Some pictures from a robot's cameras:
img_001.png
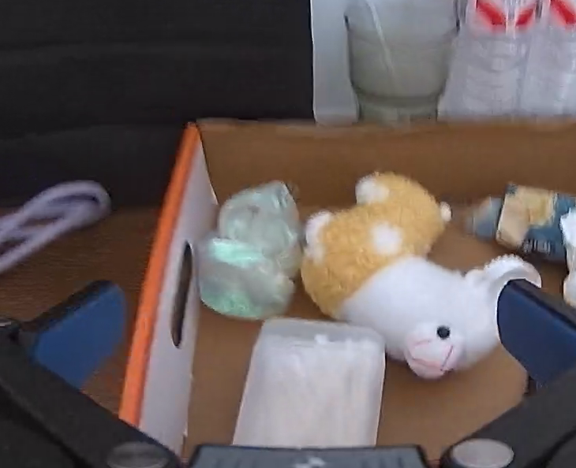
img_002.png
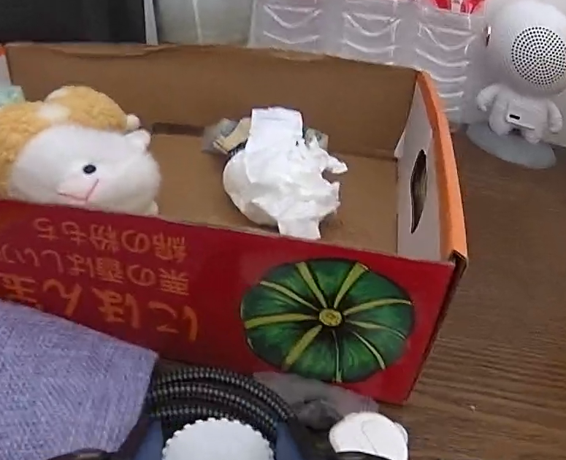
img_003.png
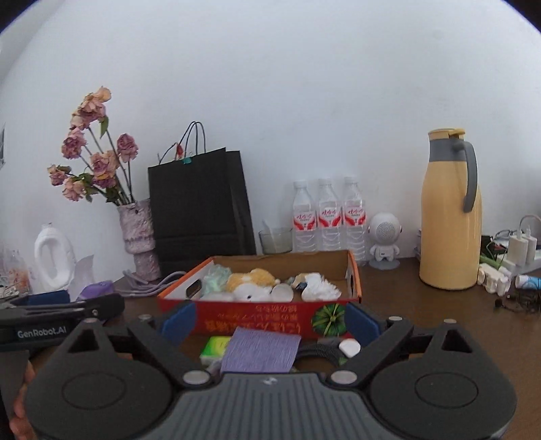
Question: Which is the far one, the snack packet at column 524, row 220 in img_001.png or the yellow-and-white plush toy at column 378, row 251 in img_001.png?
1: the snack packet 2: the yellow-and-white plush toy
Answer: 1

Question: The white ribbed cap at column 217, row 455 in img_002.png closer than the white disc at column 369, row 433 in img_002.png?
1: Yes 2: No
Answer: 1

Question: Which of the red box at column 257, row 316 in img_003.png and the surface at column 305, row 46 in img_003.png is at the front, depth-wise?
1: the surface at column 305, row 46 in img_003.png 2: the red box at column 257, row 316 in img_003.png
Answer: 2

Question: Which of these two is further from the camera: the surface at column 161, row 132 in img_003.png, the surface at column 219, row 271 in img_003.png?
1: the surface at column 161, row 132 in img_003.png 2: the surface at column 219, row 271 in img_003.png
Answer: 1

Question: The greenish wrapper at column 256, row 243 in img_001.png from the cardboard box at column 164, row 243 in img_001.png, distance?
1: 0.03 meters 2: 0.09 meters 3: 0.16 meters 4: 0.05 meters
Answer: 4

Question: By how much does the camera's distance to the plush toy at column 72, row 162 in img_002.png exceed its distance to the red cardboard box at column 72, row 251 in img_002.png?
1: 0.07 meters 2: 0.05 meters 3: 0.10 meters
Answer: 1

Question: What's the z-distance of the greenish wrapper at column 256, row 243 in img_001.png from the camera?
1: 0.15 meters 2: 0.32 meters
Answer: 2

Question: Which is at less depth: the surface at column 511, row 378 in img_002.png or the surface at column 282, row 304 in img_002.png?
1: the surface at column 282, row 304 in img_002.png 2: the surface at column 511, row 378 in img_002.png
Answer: 1

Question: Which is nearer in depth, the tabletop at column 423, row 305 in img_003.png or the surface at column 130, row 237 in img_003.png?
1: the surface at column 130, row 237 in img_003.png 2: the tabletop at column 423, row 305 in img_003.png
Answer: 2

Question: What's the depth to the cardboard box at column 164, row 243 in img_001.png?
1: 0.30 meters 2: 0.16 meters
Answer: 1

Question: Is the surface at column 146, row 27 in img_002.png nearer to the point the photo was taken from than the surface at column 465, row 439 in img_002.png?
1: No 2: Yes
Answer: 1

